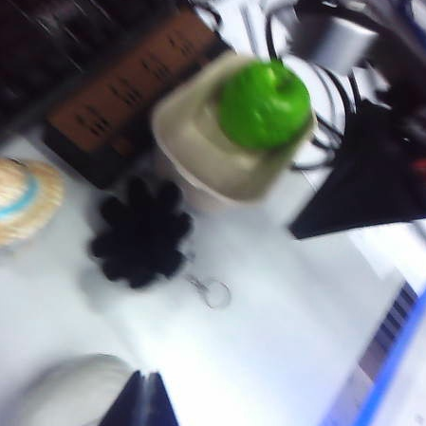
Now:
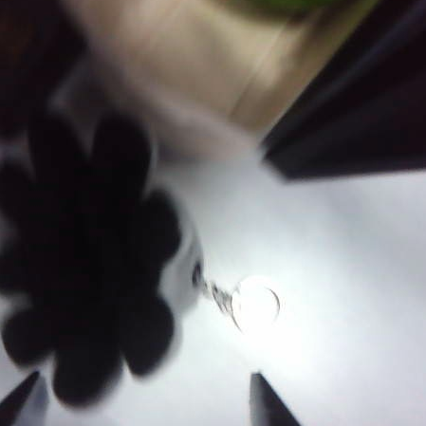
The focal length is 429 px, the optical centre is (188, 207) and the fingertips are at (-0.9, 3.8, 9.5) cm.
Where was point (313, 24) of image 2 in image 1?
[263, 157]
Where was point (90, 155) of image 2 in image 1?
[156, 197]
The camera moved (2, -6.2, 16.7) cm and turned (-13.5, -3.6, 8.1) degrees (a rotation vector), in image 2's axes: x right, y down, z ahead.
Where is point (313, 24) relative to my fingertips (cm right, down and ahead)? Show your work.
Same point in image 1: (263, 157)
Lens distortion: small
With the camera's turn undone = (263, 157) rotated by (13.5, 3.6, -8.1) degrees = (281, 35)
Disparity in x = 281 - 313 = -32 px
Pixels from centre = 281 - 188 = 93 px
Depth = (focal length * move right - pixels from centre * move ahead) / disparity = (429 * 2 - 93 * 16.7) / (-32) = (858 - 1553.1) / (-32) = -695.1 / (-32) = 21.7 cm
Right of the camera = (x - centre x) * depth / focal length = (313 - 188) * 21.7 / 429 = 6.3 cm
Down from the camera = (y - centre y) * depth / focal length = (24 - 207) * 21.7 / 429 = -9.3 cm
From the fingertips = (right, down, depth) - fingertips = (6.3, -9.3, 21.7) - (-0.9, 3.8, 9.5) = (7.2, -13.1, 12.2) cm
Between the fingers? no
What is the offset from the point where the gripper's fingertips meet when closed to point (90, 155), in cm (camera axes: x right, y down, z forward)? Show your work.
Same point in image 1: (156, 197)
Lens distortion: small
With the camera's turn undone = (156, 197) rotated by (13.5, 3.6, -8.1) degrees = (174, 97)
Disparity in x = 174 - 90 = 84 px
Pixels from centre = 174 - 188 = -14 px
Depth = (focal length * move right - pixels from centre * move ahead) / disparity = (429 * 2 - (-14) * 16.7) / 84 = (858 - (-233.8)) / 84 = 1091.8 / 84 = 13.0 cm
Right of the camera = (x - centre x) * depth / focal length = (90 - 188) * 13.0 / 429 = -3.0 cm
Down from the camera = (y - centre y) * depth / focal length = (155 - 207) * 13.0 / 429 = -1.6 cm
From the fingertips = (right, down, depth) - fingertips = (-3.0, -1.6, 13.0) - (-0.9, 3.8, 9.5) = (-2.1, -5.4, 3.5) cm
Between the fingers? no
